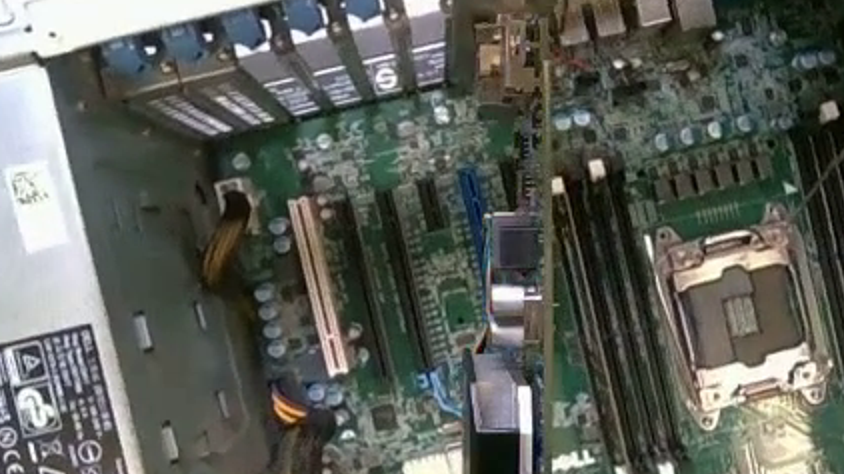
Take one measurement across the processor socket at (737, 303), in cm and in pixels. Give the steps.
Real size ≈ 8.1 cm
Edge pixels: (722, 234), (759, 396)
Size in the image = √((759 − 722)² + (396 − 234)²) = 166 px
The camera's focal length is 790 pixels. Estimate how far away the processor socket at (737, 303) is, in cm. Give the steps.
Distance = focal length × real size ÷ size in the image = 790 × 8.1 ÷ 166 = 38.5 cm
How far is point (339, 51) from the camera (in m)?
0.29
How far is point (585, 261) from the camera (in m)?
0.38
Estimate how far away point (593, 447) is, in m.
0.39
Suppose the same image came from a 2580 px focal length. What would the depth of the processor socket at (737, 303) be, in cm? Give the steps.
Distance = focal length × real size ÷ size in the image = 2580 × 8.1 ÷ 166 = 125.9 cm
